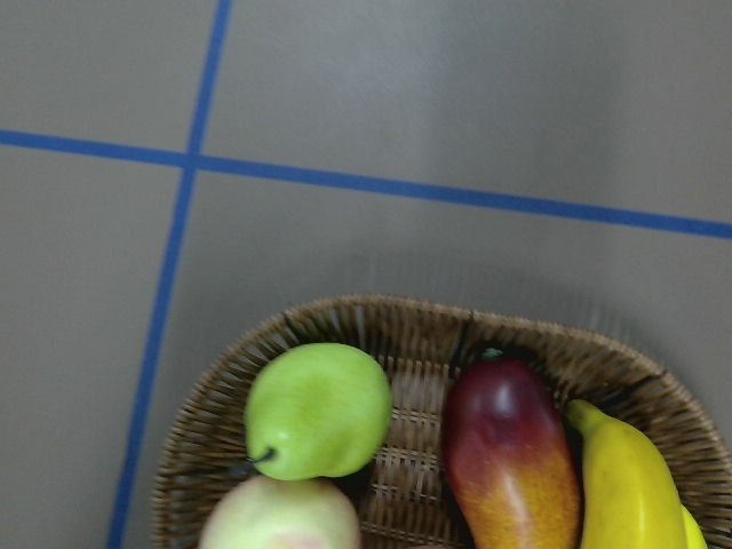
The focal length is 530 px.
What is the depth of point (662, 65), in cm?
31.2
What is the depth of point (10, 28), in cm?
33.9
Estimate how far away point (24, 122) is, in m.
0.332
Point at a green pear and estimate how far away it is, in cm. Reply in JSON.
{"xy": [318, 403], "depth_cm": 23.5}
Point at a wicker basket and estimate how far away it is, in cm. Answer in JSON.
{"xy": [420, 340], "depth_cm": 27.9}
